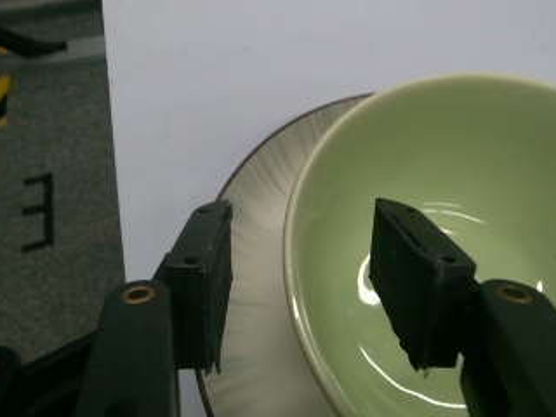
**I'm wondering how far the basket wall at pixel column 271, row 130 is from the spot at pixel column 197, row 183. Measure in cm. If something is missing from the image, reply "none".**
none

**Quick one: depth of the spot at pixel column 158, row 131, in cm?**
about 19.6 centimetres

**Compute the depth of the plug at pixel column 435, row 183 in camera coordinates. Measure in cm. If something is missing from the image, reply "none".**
none

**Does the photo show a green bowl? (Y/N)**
Y

